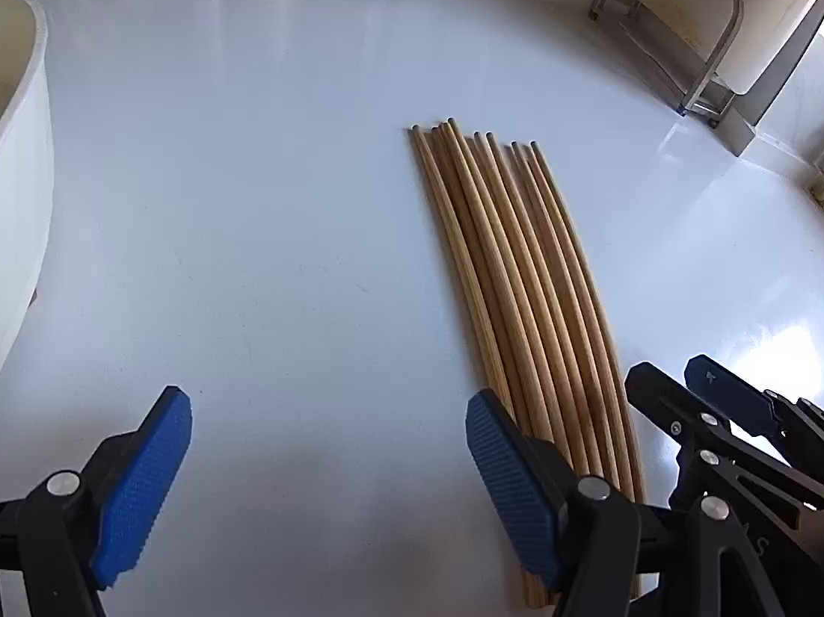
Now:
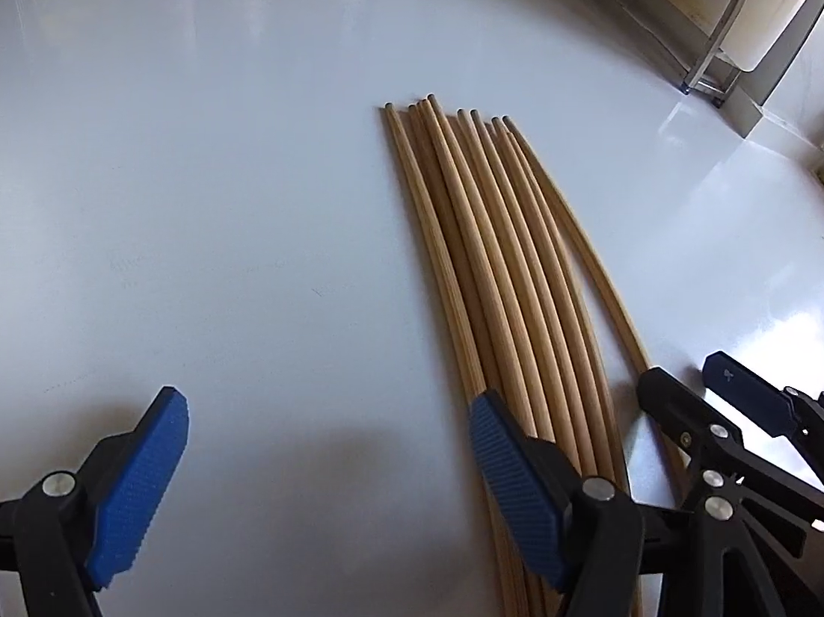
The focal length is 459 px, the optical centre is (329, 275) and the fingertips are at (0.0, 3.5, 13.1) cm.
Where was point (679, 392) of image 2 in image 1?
[669, 385]
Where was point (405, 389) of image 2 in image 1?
[438, 383]
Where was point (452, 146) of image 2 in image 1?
[471, 166]
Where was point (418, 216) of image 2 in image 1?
[445, 232]
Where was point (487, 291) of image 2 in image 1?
[506, 301]
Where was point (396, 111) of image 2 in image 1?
[422, 133]
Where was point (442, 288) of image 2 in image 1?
[468, 297]
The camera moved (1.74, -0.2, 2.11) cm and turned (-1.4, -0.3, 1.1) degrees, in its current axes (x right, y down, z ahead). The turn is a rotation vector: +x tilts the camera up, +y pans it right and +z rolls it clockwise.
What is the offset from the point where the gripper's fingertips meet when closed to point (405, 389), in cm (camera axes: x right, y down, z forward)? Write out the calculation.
Match in image 1: (438, 383)
Lens distortion: small
Corrected for the turn = (438, 383) rotated by (1.4, 0.3, -1.1) degrees = (442, 369)
Disparity in x = 442 − 405 = 37 px
Pixels from centre = 442 − 329 = 113 px
Depth = (focal length × move right − pixels from centre × move ahead) ÷ disparity = (459 × 1.74 − 113 × 2.11) ÷ 37 = (798.66 − 238.43) ÷ 37 = 560.23 ÷ 37 = 15.1 cm
Right of the camera = (x − centre x) × depth ÷ focal length = (405 − 329) × 15.1 ÷ 459 = 2.5 cm
Down from the camera = (y − centre y) × depth ÷ focal length = (389 − 275) × 15.1 ÷ 459 = 3.8 cm
Offset = (right, down, depth) − fingertips = (2.5, 3.8, 15.1) − (0.0, 3.5, 13.1) = (2.5, 0.3, 2.0) cm
Would the fingertips close on that exact spot? no
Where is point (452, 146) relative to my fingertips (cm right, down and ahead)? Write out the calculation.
Match in image 1: (471, 166)
Lens distortion: too large to triangulate
Estimated depth ≈ 20.2 cm
Right of the camera ≈ 5.7 cm
Down from the camera ≈ -6.0 cm
Offset = (right, down, depth) − fingertips = (5.7, -6.0, 20.2) − (0.0, 3.5, 13.1) = (5.7, -9.5, 7.1) cm
Would the fingertips close on that exact spot? no
